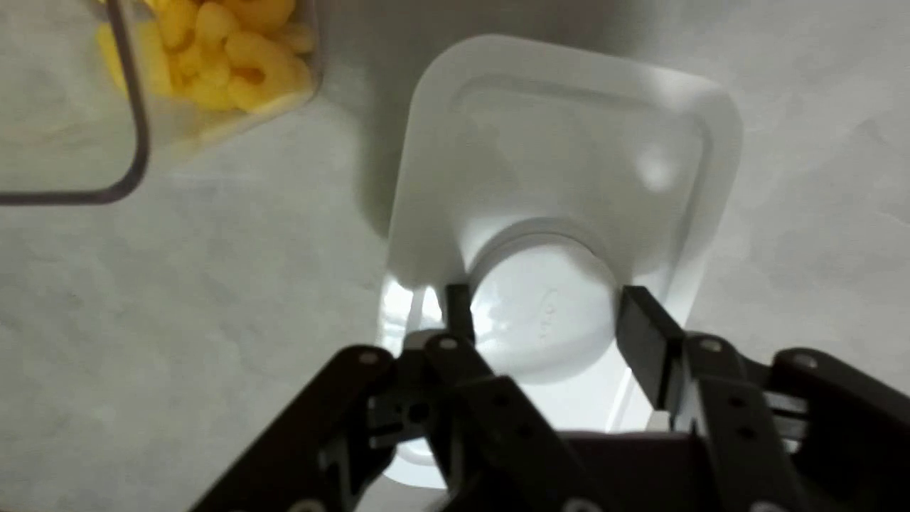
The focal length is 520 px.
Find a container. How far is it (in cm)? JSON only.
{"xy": [87, 132], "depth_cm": 30.0}
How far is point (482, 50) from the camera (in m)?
0.143
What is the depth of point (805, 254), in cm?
28.5
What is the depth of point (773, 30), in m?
0.242
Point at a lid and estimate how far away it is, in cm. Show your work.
Location: (570, 157)
Edges: (395, 200), (702, 269)
Size in pixels = sqrt((702 - 395)**2 + (269 - 200)**2) = 315 px
Actual size ~ 10.2 cm
Depth = focal length * actual size / size in pixels = 520 * 10.2 / 315 = 16.8 cm
